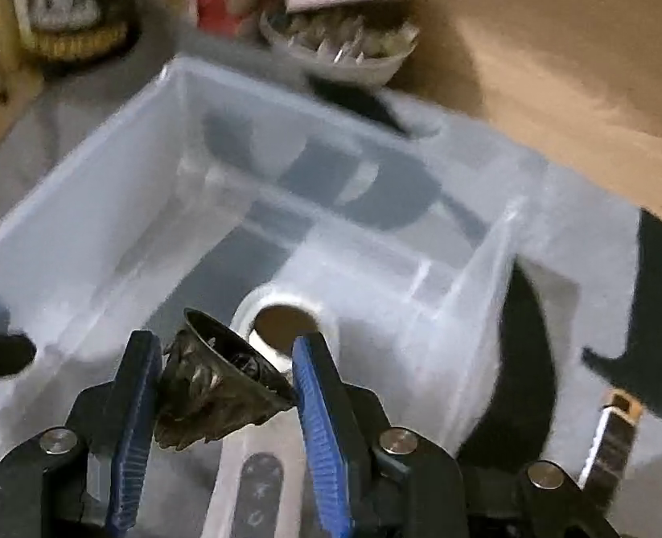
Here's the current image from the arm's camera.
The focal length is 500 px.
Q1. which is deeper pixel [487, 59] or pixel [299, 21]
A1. Probably pixel [487, 59].

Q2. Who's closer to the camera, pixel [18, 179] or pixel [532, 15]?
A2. Pixel [18, 179].

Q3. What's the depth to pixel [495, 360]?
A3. Estimated at 9 inches.

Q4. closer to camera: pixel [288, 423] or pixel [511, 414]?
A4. Pixel [288, 423], it seems.

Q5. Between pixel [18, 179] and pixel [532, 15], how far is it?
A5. About 14 inches.

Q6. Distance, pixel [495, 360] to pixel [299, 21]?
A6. Straight line: 9 inches.

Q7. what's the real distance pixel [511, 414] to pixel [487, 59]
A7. Best guess: 10 inches.

